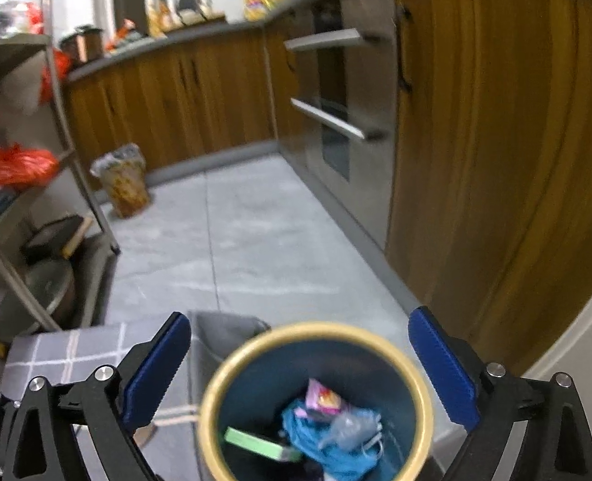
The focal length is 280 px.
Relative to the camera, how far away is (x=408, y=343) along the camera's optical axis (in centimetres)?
58.3

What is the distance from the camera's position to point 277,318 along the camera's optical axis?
2.252 ft

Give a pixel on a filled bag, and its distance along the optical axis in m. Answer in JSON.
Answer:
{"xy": [123, 181], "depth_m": 1.076}

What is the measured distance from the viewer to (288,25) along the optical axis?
2.633 ft

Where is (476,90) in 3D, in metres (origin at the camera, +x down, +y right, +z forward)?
(-0.194, 0.233, 0.268)

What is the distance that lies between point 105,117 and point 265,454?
154.8 centimetres

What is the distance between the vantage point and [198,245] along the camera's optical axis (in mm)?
965

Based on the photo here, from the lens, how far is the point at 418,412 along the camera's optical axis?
24.5cm

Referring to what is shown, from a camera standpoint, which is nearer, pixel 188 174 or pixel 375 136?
pixel 375 136

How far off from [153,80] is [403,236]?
52.38 inches

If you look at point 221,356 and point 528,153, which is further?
point 221,356

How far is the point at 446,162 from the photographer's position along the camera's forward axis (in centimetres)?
37.6

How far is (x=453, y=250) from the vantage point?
0.413 metres

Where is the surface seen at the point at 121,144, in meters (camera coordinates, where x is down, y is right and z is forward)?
(-0.504, -0.930, 1.216)

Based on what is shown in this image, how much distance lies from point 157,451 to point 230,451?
3.77 inches

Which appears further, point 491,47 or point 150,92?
point 150,92

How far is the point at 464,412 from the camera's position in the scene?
6.0 cm

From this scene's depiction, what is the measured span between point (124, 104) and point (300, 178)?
0.996 metres
